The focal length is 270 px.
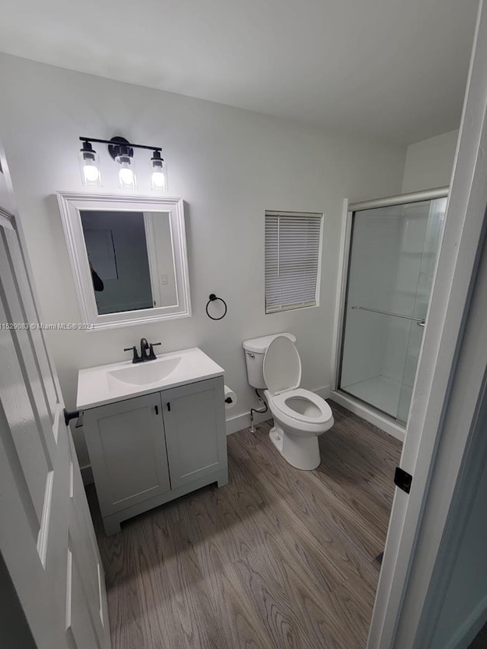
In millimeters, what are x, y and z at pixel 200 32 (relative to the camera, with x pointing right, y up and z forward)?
(-182, 1247, 1169)

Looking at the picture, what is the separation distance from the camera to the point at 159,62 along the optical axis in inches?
52.9

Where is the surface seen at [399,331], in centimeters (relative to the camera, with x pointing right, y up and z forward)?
(155, -7, 269)

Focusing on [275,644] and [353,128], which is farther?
[353,128]

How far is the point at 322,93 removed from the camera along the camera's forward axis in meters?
1.66

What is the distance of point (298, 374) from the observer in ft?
7.39

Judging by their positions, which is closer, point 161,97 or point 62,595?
point 62,595

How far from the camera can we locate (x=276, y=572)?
4.33 feet

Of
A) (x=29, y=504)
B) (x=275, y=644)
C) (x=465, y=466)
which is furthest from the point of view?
(x=275, y=644)

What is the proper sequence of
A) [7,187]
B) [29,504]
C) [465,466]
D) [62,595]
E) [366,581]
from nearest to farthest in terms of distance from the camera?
1. [29,504]
2. [62,595]
3. [465,466]
4. [7,187]
5. [366,581]

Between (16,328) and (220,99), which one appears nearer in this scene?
(16,328)

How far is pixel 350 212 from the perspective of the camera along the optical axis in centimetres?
240

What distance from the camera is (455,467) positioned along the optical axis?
61cm

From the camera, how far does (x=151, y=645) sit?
3.56ft

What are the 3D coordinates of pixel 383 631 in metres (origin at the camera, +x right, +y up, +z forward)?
(0.44, -0.97, 0.85)

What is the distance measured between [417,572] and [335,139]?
2.60 meters

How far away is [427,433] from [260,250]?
1704 mm

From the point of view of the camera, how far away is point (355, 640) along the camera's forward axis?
1089 millimetres

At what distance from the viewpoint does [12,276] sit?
0.61 meters

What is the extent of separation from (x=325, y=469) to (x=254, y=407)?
0.74 m

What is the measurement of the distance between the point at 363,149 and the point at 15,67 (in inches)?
92.3

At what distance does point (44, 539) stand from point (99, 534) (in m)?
1.39

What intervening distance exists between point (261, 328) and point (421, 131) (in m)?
2.05
